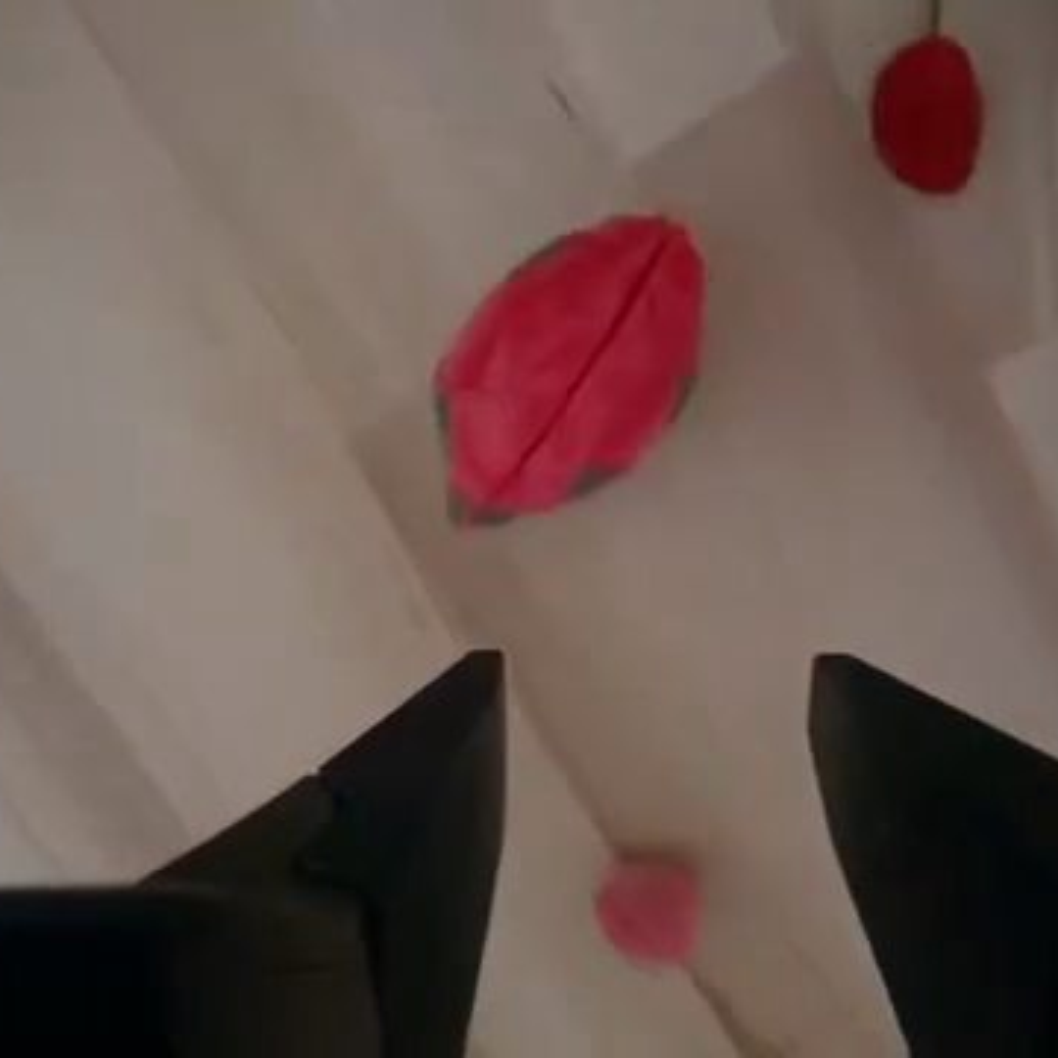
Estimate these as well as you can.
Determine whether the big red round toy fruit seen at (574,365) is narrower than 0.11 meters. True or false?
True
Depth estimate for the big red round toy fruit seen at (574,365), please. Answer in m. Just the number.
0.180
